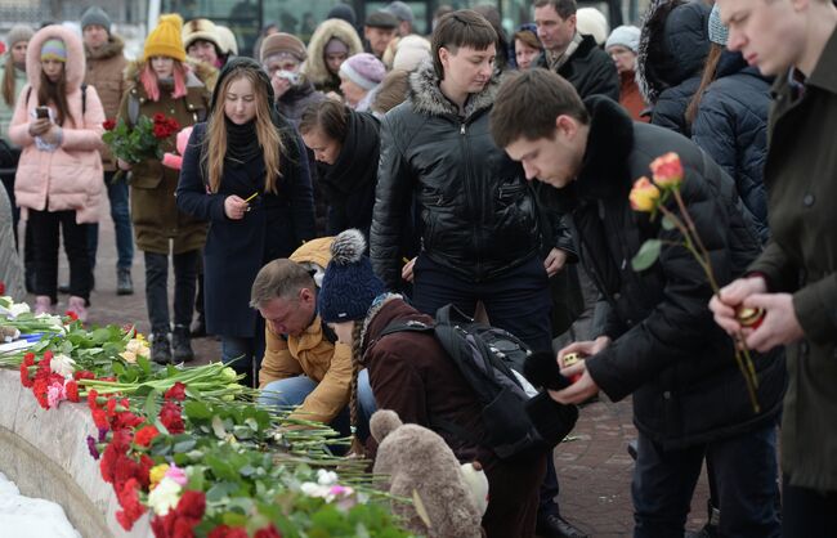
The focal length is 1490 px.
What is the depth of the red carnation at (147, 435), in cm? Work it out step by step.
Opposite edges: (153, 426), (137, 445)
Physical size ≈ 7.1 cm
Size in pixels = √((153 - 137)² + (445 - 426)²) = 25 px
Depth = focal length · physical size / size in pixels = 1490 · 7.1 / 25 = 423.2 cm
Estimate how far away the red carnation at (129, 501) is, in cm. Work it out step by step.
Opposite edges: (132, 478), (127, 531)
Physical size ≈ 14.3 cm
Size in pixels = √((132 - 127)² + (531 - 478)²) = 53 px
Depth = focal length · physical size / size in pixels = 1490 · 14.3 / 53 = 402.0 cm
